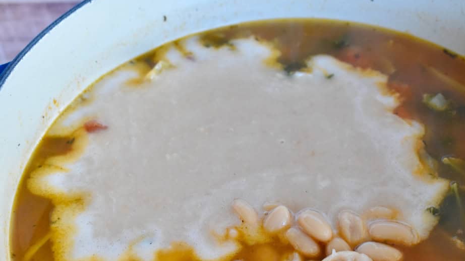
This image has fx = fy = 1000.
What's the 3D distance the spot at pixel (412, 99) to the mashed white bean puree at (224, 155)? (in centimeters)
9.2cm.
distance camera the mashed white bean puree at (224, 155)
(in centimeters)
44.0cm.
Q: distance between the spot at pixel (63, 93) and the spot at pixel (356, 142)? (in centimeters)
13.7cm.
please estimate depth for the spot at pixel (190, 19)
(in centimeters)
49.8cm.
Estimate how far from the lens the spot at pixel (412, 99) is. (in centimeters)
46.2cm.
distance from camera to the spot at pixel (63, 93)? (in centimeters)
46.1cm.
